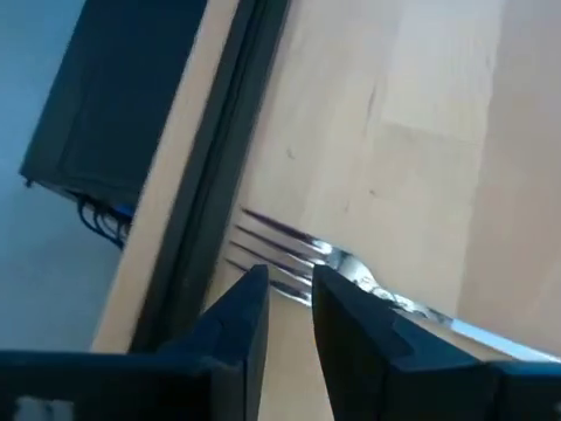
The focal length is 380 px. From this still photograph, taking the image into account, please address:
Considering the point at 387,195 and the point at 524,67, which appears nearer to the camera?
the point at 387,195

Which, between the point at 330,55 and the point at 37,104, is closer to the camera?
the point at 330,55

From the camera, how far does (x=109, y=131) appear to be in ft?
1.60

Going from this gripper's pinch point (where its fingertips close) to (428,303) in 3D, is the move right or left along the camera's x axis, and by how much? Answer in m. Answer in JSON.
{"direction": "right", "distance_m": 0.058}

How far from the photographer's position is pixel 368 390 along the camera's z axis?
65 mm

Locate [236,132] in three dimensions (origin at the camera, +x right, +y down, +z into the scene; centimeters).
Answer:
(-1.7, -3.0, 14.7)

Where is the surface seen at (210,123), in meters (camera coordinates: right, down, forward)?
(-0.027, -0.034, 0.145)

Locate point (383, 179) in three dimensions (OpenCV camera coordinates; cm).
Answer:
(4.5, -1.3, 16.8)

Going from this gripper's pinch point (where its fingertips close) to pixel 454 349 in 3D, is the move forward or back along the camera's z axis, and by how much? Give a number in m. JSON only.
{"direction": "back", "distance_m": 0.047}

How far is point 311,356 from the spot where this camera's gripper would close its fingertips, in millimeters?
55

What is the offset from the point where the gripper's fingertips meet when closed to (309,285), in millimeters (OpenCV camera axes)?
(9, 10, 44)

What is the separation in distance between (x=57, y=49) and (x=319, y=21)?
4.206 feet

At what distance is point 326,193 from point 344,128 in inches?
1.24

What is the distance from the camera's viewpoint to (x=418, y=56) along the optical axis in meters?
0.18

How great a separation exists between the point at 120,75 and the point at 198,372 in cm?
55.0

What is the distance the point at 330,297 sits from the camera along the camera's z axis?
0.277 ft

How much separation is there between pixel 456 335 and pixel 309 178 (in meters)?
0.09

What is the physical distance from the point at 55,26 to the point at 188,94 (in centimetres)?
133.7

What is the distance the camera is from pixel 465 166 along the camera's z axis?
0.570 ft

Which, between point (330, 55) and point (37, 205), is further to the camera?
point (37, 205)

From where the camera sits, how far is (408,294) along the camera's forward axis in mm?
159

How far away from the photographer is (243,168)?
16.2 cm

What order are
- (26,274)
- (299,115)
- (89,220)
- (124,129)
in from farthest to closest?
(26,274) > (89,220) > (124,129) > (299,115)

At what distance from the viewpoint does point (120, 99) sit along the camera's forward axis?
0.49 metres

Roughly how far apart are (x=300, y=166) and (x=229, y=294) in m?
0.09

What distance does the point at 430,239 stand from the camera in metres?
0.17

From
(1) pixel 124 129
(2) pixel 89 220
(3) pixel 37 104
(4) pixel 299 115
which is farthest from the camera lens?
(3) pixel 37 104
